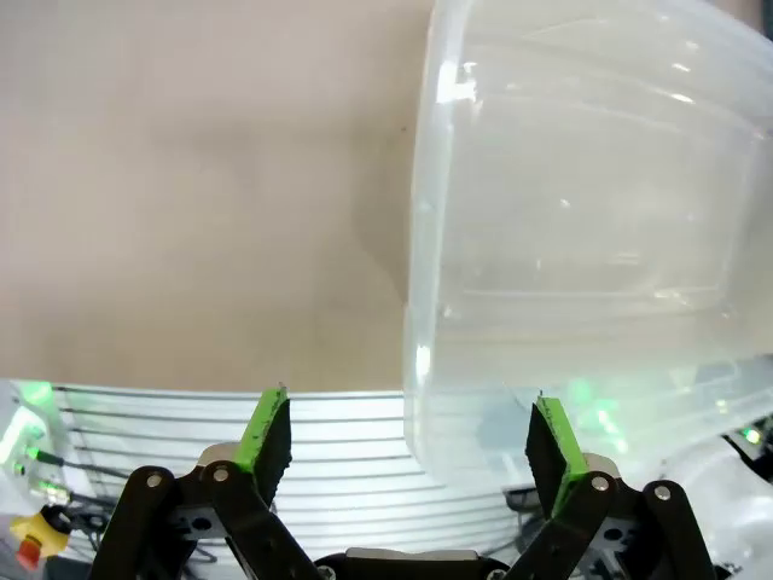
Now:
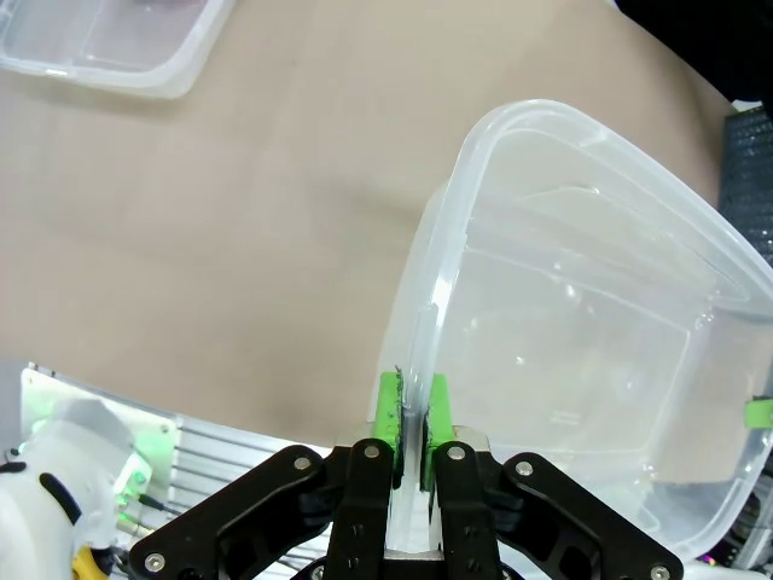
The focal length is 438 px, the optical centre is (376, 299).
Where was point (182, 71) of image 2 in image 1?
out of view
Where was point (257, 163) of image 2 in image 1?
out of view
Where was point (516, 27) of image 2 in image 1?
out of view
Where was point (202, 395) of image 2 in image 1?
out of view
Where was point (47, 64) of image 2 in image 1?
out of view
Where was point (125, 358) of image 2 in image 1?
out of view
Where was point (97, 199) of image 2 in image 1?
out of view
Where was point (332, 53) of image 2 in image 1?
out of view
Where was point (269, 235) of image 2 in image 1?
out of view
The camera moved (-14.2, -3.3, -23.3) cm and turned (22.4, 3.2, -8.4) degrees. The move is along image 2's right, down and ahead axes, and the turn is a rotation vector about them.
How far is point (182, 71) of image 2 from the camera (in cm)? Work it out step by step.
In image 1: out of view, so can't triangulate
Depth ≈ 33.6 cm
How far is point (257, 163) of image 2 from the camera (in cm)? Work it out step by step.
In image 1: out of view, so can't triangulate
Depth ≈ 36.5 cm
